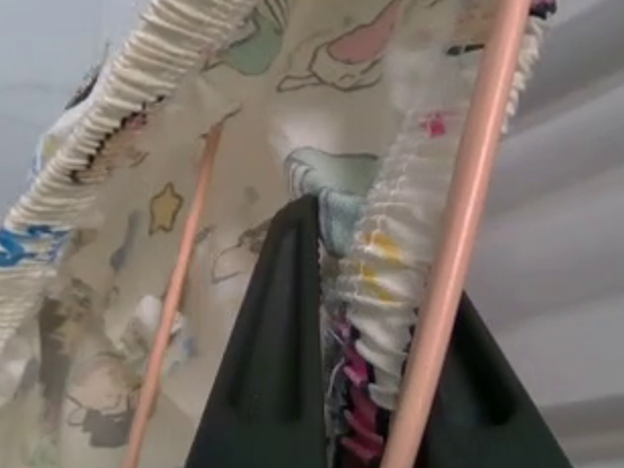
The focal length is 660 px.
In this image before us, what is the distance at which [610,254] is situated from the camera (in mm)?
1041

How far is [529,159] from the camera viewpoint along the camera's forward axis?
1199 millimetres

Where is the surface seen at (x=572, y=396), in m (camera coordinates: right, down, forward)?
(0.408, 0.255, 1.036)

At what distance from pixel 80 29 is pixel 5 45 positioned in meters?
0.170

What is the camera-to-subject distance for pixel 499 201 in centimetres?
122.8

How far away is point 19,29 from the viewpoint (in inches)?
49.77

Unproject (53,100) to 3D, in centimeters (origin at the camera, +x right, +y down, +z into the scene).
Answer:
(-50.5, -26.1, 125.8)

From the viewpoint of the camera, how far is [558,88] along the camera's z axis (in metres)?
1.188

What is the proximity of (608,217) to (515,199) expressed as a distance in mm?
185

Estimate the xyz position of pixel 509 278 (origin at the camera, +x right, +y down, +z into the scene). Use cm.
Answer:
(35.1, 7.9, 117.5)

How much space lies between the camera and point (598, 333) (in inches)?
40.47

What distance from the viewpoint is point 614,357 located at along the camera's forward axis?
100.0cm

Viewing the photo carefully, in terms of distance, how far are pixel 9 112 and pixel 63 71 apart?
0.154 m

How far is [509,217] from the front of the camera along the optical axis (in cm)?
120.8

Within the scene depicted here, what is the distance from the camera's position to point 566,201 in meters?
1.123

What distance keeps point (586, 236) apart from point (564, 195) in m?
0.087
